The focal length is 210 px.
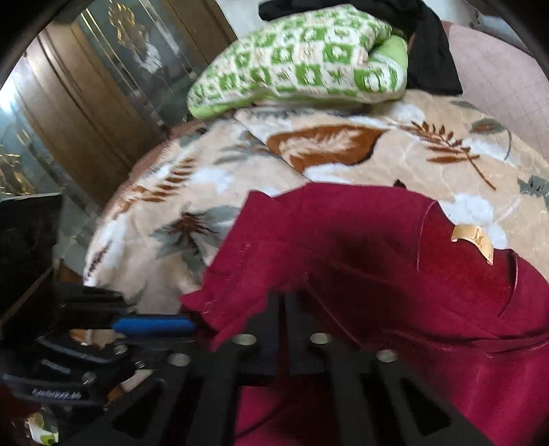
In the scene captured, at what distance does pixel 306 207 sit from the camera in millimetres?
179

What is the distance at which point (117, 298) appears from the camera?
0.123m

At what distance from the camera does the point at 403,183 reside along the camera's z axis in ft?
0.603

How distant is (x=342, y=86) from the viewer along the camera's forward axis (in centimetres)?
22.4

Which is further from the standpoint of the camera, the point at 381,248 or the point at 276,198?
the point at 276,198

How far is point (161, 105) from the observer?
27.31 inches

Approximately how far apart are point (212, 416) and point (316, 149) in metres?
0.263

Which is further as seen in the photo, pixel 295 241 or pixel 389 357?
pixel 295 241

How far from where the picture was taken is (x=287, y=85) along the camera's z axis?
273mm

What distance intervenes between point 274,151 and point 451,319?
27.2 cm

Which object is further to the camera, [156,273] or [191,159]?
[191,159]

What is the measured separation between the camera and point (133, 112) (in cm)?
62.2

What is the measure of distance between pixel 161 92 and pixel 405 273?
3.436 ft

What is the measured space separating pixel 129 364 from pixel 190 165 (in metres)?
0.355

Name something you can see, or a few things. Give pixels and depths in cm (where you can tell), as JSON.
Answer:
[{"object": "tan label", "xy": [473, 240]}, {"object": "green-and-white pillow", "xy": [294, 65], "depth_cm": 23.6}, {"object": "garment", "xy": [377, 240], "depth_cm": 14.1}, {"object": "blanket", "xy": [343, 154], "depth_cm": 22.8}]

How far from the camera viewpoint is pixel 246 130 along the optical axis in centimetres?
36.5

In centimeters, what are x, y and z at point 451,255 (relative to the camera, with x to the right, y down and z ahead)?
(13.2, 0.9, 11.9)

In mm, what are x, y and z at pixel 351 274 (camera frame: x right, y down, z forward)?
(49, 20, 130)
